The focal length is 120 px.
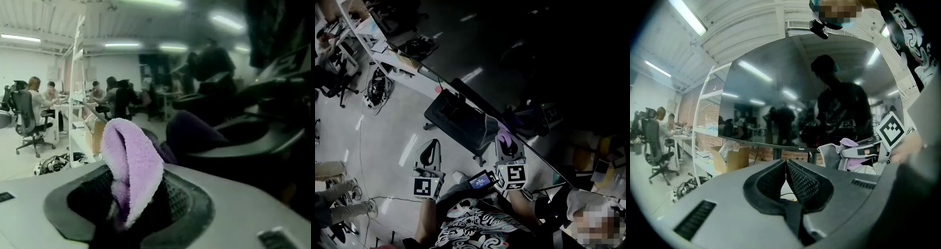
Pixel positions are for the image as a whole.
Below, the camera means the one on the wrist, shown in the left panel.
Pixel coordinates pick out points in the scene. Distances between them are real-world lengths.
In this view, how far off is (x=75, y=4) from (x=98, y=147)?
288.3 cm

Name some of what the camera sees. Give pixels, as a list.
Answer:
- cloth (132, 167)

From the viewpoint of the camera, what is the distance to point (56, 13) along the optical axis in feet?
5.136

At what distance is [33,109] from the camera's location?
4.832 feet

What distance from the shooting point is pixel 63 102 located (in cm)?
244.5

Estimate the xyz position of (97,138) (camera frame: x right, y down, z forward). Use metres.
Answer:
(-0.411, 0.114, 0.819)

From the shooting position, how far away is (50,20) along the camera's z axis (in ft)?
5.769

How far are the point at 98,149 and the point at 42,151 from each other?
6.040ft

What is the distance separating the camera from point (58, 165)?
133.9 cm

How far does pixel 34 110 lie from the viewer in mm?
1486

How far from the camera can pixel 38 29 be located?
194.4 centimetres

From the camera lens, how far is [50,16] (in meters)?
1.604

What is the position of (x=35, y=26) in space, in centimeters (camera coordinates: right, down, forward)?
(-350.1, -277.5, 174.9)
